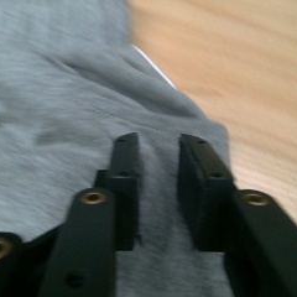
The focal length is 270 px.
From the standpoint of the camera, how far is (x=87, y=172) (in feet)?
0.323

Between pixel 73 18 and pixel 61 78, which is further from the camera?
pixel 73 18

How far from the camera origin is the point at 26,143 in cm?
10.4

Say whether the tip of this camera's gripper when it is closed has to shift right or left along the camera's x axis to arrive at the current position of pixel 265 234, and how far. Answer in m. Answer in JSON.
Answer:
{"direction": "right", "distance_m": 0.021}

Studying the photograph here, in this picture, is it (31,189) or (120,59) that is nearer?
(31,189)

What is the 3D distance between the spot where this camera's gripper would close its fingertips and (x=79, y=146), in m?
0.033

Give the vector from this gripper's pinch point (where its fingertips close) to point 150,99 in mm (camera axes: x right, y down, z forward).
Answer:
(-3, -28, 5)

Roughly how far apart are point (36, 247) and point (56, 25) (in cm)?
12.6

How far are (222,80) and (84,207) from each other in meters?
0.113

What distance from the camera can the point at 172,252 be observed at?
8.9 centimetres

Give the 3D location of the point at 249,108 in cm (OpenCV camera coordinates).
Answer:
(5.3, -2.1, 14.4)

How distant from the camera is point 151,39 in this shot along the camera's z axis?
15.7 cm

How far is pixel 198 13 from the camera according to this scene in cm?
16.8

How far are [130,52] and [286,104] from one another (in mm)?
87

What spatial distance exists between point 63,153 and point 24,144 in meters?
0.017

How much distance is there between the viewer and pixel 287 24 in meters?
0.170

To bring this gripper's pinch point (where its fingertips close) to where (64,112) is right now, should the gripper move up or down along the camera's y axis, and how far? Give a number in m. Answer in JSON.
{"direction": "up", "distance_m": 0.022}

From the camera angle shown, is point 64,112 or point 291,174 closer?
point 64,112

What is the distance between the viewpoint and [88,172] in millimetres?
98

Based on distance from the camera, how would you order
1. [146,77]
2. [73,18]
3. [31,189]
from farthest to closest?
[73,18] > [146,77] > [31,189]

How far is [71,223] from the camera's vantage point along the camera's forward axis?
0.198 ft

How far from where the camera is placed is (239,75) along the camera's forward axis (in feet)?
0.497

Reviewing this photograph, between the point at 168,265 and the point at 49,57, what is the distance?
0.362ft

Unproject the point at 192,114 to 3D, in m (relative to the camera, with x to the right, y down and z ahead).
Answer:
(0.019, -0.015, 0.116)

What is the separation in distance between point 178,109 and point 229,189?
5.1 centimetres

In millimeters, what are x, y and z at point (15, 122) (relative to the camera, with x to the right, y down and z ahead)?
(-55, -11, 109)

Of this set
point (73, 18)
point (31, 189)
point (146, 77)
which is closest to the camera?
point (31, 189)
